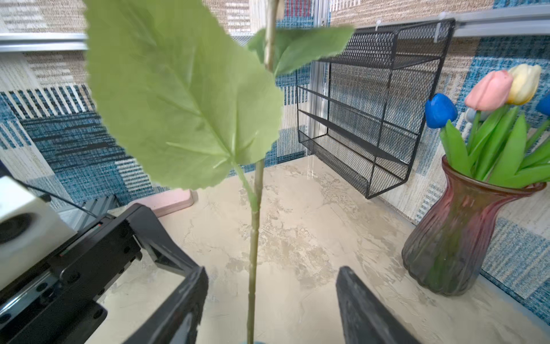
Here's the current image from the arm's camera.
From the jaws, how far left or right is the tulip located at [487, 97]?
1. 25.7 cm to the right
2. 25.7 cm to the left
1
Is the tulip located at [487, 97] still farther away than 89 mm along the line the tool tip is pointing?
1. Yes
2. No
1
